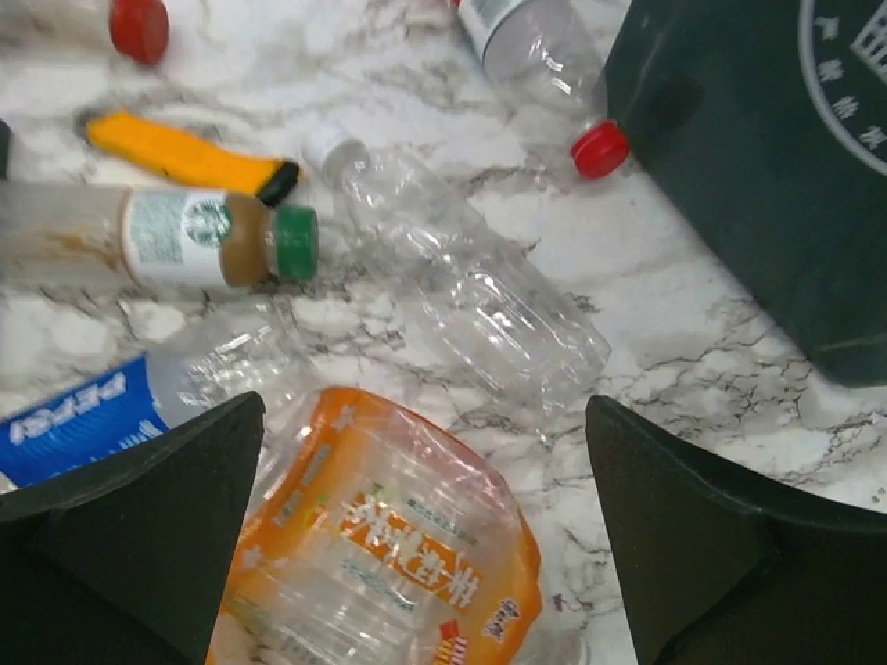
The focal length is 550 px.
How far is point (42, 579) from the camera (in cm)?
6.9
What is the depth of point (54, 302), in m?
0.303
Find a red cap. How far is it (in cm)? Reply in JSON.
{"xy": [602, 148], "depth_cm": 32.0}
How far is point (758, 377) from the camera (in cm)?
33.8
